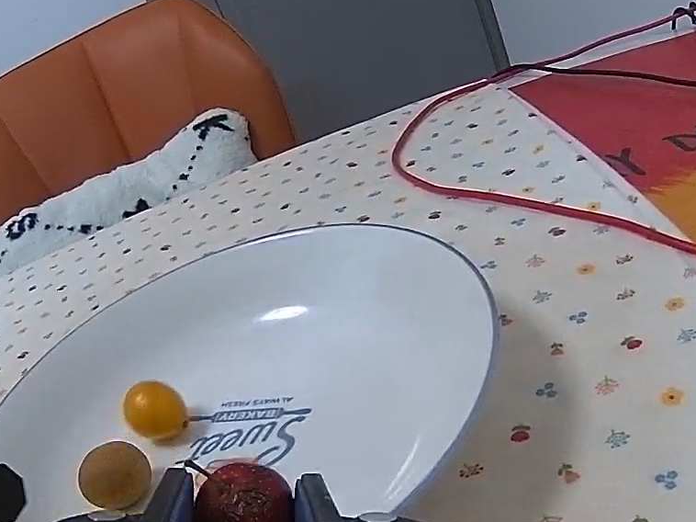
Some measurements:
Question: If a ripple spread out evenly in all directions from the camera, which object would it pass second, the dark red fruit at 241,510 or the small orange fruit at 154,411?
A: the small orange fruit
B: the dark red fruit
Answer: A

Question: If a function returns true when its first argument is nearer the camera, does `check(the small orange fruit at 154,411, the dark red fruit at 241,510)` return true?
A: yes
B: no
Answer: B

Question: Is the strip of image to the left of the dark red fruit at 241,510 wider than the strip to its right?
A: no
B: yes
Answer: A

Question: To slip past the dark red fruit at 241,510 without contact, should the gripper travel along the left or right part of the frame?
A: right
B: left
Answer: A

